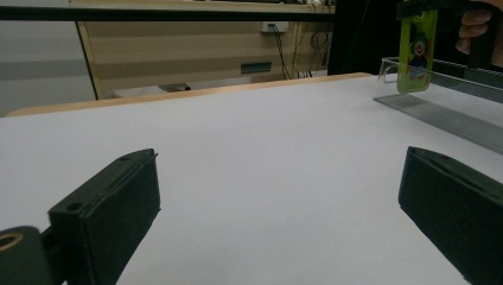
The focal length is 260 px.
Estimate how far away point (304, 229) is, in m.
0.20
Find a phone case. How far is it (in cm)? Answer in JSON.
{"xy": [418, 25], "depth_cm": 40.5}
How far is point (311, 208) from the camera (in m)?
0.22
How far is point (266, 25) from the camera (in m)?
1.52
